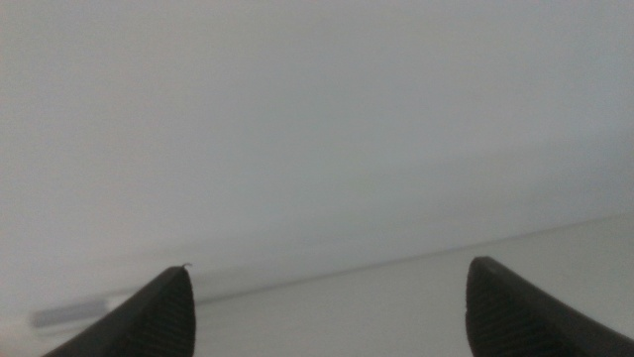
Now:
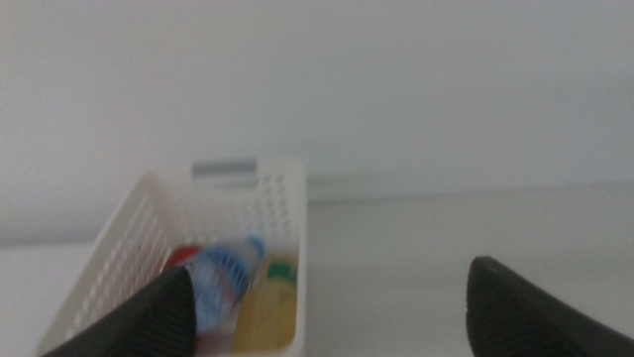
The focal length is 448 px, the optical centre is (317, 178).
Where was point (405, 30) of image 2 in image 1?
[257, 142]
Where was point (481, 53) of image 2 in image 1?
[332, 155]
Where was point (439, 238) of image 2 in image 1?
[309, 329]
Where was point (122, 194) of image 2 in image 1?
out of view
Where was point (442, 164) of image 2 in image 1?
[308, 249]
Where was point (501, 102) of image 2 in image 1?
[355, 193]
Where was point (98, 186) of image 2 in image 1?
out of view
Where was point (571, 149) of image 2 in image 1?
[420, 224]
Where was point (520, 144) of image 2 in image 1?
[377, 225]
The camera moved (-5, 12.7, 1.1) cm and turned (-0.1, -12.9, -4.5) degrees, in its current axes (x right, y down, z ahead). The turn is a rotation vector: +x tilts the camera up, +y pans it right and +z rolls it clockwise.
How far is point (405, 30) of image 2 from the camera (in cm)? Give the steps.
Match in image 1: (257, 142)
Lens distortion: small
Without the rotation = (257, 142) rotated by (0.1, 12.9, 4.5) degrees = (361, 141)
Shift in y = 141 - 30 = 111 px
Pixels from centre = 141 - 178 = -37 px
Depth = (focal length · move down - pixels from centre · move ahead) / shift = (448 · 12.7 - (-37) · 1.1) / 111 = (5689.6 - (-40.7)) / 111 = 5730.3 / 111 = 51.6 cm
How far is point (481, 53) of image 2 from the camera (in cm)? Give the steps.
Match in image 1: (332, 155)
Lens distortion: small
Without the rotation = (332, 155) rotated by (0.1, 12.9, 4.5) degrees = (437, 159)
Shift in y = 159 - 53 = 106 px
Pixels from centre = 159 - 178 = -19 px
Depth = (focal length · move down - pixels from centre · move ahead) / shift = (448 · 12.7 - (-19) · 1.1) / 106 = (5689.6 - (-20.9)) / 106 = 5710.5 / 106 = 53.9 cm
